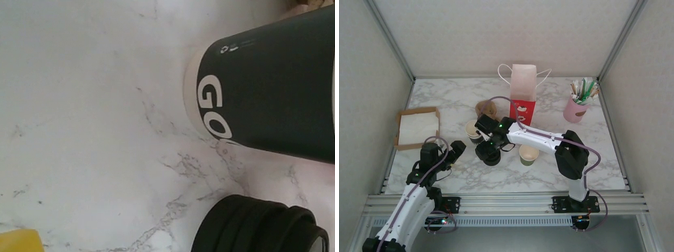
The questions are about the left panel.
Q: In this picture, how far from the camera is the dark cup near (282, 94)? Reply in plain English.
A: The distance from the camera to the dark cup near (282, 94) is 13.7 cm.
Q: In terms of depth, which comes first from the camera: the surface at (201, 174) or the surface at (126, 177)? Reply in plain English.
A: In the comparison between the surface at (201, 174) and the surface at (126, 177), the closer to the camera is the surface at (126, 177).
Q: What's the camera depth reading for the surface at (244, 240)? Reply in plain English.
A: The surface at (244, 240) lies at roughly 18.3 cm from the camera.
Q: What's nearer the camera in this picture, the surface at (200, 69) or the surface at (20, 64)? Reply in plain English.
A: Between the surface at (200, 69) and the surface at (20, 64), the lens is nearest to the surface at (20, 64).
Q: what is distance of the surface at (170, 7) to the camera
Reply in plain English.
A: The surface at (170, 7) is at a depth of 18.5 cm.
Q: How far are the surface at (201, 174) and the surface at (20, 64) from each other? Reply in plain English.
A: Taking depth into account, the surface at (201, 174) and the surface at (20, 64) are 12.3 cm apart.
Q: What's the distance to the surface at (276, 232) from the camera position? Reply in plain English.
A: Along the camera's viewing axis, the surface at (276, 232) is 18.2 cm out.
